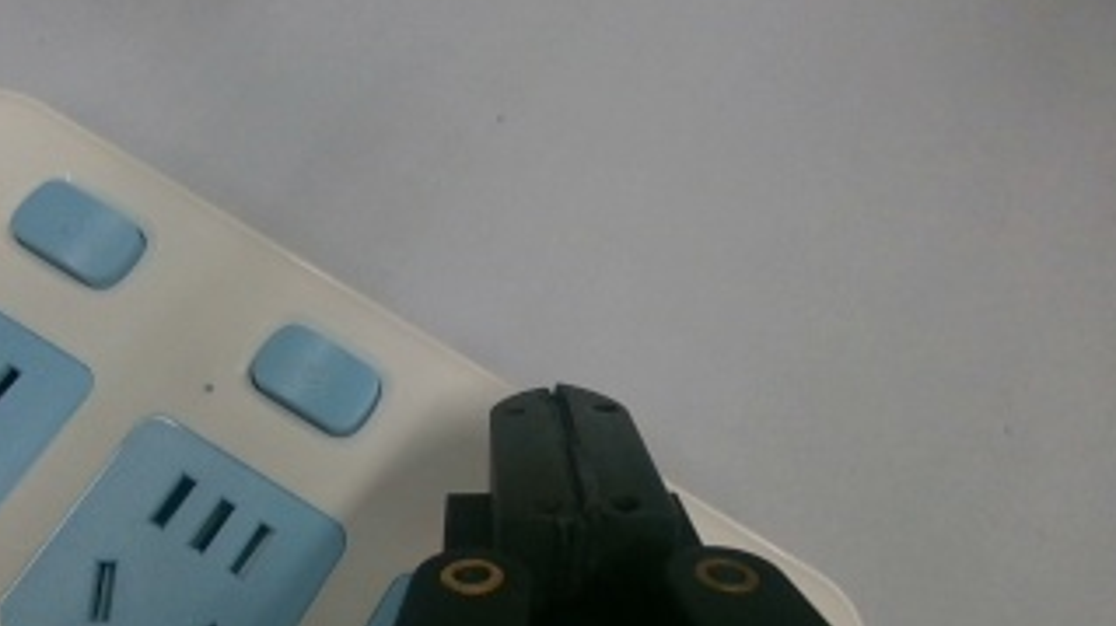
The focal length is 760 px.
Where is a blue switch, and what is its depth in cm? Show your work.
Position in the image: (68, 225)
Endpoints: (25, 202), (130, 265)
Apparent size = sqrt((130 - 25)^2 + (265 - 202)^2) = 122 px
Physical size: about 1.9 cm
Distance from the camera = focal length * physical size / apparent size = 760 * 1.9 / 122 = 11.8 cm
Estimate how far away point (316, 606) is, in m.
0.104
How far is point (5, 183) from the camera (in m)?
0.116
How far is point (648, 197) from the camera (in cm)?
16.3
